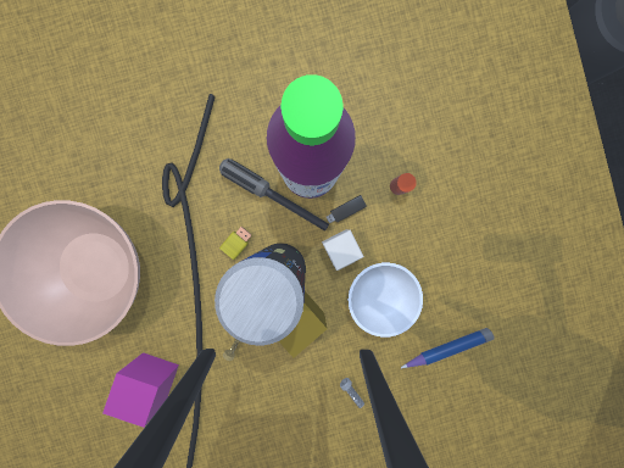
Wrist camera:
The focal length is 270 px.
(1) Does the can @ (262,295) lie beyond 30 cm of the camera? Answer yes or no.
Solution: no
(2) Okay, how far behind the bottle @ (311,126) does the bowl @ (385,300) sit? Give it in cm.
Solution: 15.9
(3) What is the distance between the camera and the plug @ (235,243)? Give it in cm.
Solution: 28.1
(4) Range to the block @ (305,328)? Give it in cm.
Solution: 24.9
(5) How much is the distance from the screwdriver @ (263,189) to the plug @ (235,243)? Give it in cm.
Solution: 6.3
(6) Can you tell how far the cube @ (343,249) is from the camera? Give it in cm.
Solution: 26.2
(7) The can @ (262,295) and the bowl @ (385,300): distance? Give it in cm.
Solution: 17.5
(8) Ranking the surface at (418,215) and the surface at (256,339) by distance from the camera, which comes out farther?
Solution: surface at (418,215)
